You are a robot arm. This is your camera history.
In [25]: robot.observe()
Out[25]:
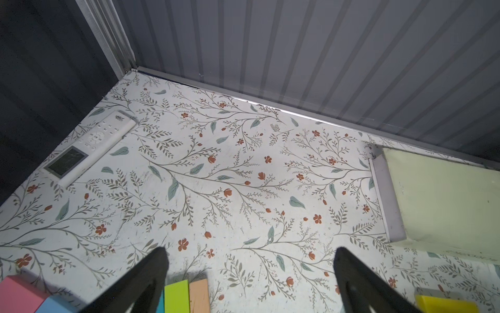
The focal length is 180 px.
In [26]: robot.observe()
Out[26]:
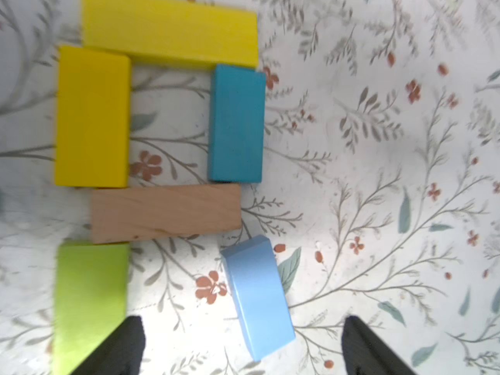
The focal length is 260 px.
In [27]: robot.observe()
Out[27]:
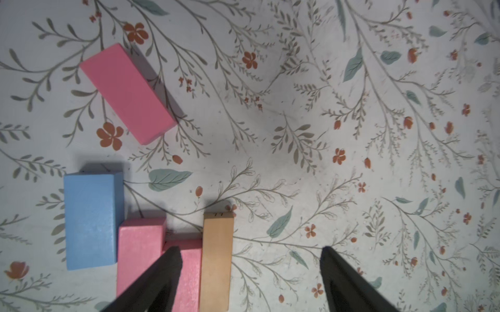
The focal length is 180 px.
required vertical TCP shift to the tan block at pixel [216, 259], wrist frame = down: 0.046 m
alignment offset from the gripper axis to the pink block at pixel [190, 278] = left: 0.047 m, down: 0.053 m
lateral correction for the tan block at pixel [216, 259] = left
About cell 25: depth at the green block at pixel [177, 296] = 0.232 m
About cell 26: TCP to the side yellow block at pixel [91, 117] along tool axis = 0.058 m
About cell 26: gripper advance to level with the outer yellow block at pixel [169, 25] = 0.090 m
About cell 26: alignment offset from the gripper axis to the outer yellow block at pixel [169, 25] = left: 0.037 m, up: 0.094 m
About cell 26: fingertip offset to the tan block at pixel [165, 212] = left: 0.039 m, up: 0.014 m, forward: 0.049 m
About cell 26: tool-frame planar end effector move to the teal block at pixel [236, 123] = left: 0.003 m, up: 0.049 m
